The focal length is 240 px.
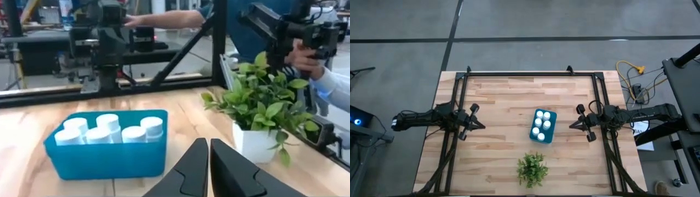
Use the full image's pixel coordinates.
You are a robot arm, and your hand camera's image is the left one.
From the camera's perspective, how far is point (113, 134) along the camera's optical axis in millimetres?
350

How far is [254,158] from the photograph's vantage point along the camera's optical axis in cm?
36.2

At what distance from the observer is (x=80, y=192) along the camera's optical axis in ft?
0.997

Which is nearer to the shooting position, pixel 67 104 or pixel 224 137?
pixel 224 137

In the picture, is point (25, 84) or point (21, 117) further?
point (25, 84)

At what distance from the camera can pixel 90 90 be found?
0.603m

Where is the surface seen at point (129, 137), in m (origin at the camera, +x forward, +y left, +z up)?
(0.328, 0.061, -0.054)

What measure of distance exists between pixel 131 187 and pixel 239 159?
266mm

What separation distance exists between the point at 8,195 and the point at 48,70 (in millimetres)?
513

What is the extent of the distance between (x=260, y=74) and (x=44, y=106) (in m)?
0.445

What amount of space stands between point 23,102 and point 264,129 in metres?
0.504

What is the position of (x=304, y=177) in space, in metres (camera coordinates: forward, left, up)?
(0.322, -0.183, -0.112)

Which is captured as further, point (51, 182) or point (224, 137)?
point (224, 137)

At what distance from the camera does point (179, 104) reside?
0.535 metres

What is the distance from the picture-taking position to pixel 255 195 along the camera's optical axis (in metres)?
0.057

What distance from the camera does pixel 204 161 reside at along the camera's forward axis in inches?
3.10

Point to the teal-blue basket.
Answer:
[108, 160]

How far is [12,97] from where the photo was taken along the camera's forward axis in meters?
0.570
